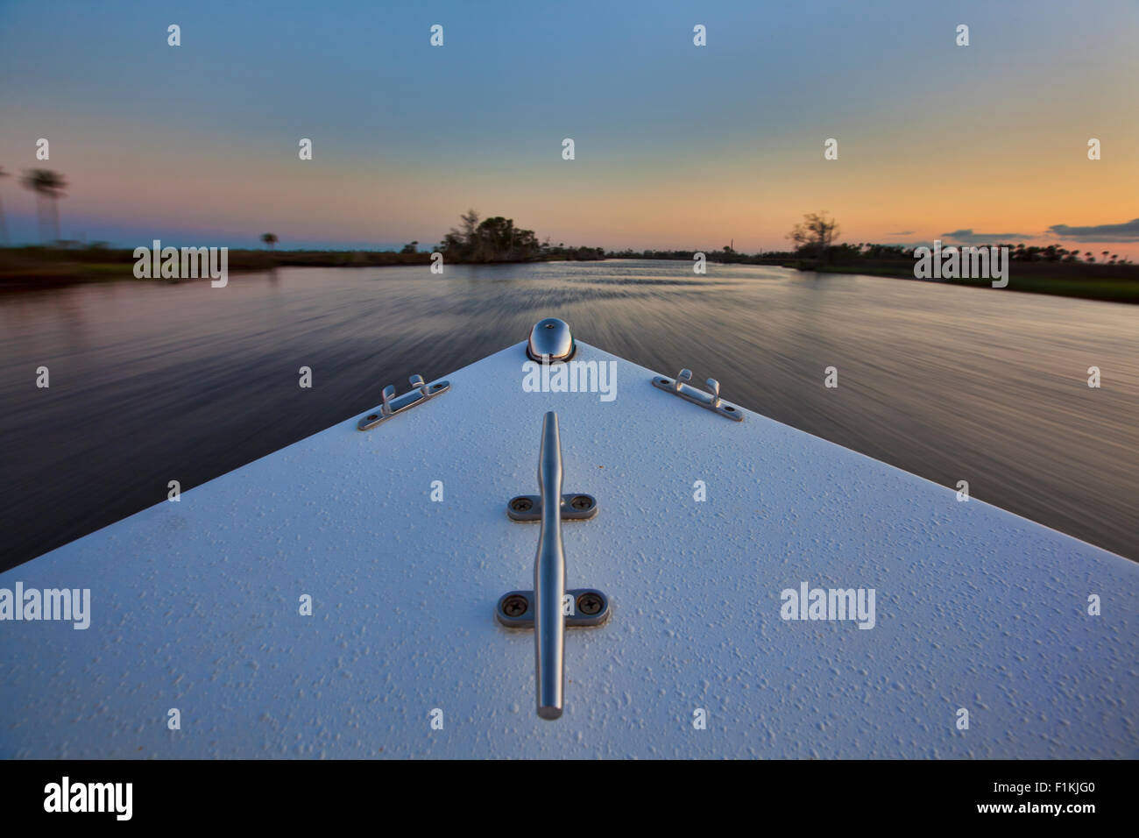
Please report the distance between the lens and the chrome deck fitting at (551,586).

About 28.7 cm.

What's the z-distance of the spot at (504,656) from the camera?

About 29.9 cm.

Tell me the distance from the viewpoint to the spot at (222,699).

About 29.4 cm.

What's the camera's distance to the spot at (721,647)?

About 30.2 cm.

Tell me how far into the scene the spot at (106,692) sits, measured from the camera.

About 29.6 cm.

If you stretched a string from the chrome deck fitting at (551,586) straight to the spot at (222,699), how long would it be?

About 19.4 cm.

